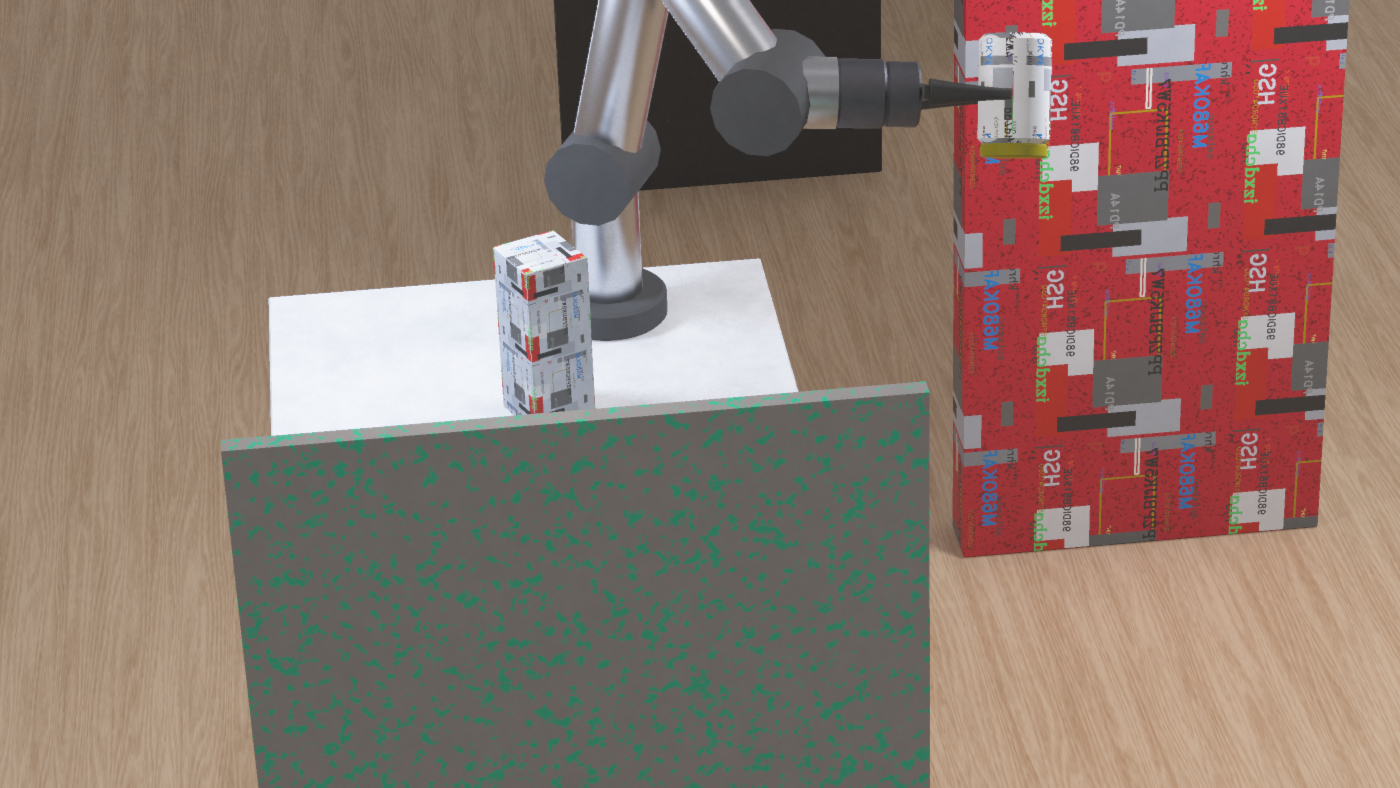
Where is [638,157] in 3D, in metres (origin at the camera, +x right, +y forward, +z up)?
(-0.069, 4.023, 0.267)

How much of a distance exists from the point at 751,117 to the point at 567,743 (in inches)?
34.43

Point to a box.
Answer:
(544, 325)

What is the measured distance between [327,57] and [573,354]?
3.063m

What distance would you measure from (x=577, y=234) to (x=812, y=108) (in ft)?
1.272

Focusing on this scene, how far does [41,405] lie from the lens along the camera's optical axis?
5.655m

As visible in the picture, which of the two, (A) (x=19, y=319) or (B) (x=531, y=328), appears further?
(A) (x=19, y=319)

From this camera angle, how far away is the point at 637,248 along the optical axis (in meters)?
4.087

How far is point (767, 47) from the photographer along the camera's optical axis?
3.818m

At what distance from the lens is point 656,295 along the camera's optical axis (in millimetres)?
4110

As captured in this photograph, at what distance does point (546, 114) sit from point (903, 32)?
2.463ft

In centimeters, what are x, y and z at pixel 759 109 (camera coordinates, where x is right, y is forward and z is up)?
(6.3, 379.2, 30.2)

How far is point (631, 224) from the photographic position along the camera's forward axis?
159.94 inches

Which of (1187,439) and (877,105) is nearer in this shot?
(877,105)

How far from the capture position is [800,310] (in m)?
5.856

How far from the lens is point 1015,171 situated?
487.1 cm

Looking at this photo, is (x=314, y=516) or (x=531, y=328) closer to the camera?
(x=314, y=516)

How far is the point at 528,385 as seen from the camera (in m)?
3.884
